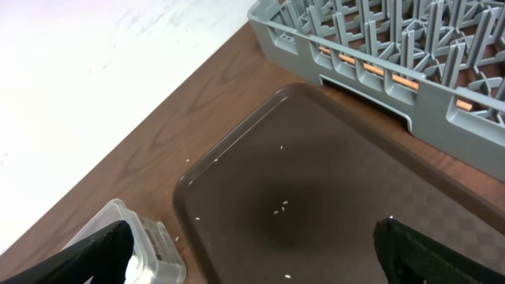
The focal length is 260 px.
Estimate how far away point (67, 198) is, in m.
0.586
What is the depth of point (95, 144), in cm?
57.7
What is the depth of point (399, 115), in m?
0.315
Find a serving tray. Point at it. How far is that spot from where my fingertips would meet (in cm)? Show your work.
Where the fingertips would meet: pixel (251, 233), depth ≈ 9.5 cm
Serving tray: pixel (355, 173), depth ≈ 33.0 cm
Forward = object depth - fingertip depth = 33.0 - 9.5 = 23.5 cm
Right of the fingertips ≈ 13.1 cm
Down from the fingertips ≈ 0.6 cm
Distance = sqrt(forward^2 + right^2 + down^2) = sqrt(23.5^2 + 13.1^2 + 0.6^2) = 26.9 cm
